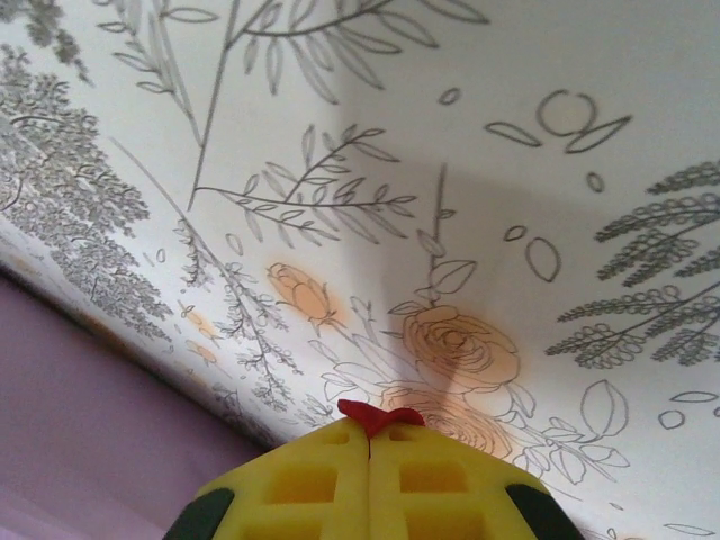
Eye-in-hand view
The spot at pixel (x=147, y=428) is three centimetres above the table.
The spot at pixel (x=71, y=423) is four centimetres above the table.
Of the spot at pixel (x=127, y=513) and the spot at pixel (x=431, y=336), the spot at pixel (x=431, y=336) is lower.
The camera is five centimetres above the table.
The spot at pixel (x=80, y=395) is three centimetres above the table.
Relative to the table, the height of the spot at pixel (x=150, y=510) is six centimetres.
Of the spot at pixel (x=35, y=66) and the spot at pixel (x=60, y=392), the spot at pixel (x=60, y=392) is higher.
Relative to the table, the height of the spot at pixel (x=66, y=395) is four centimetres.
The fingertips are two centimetres off the table.
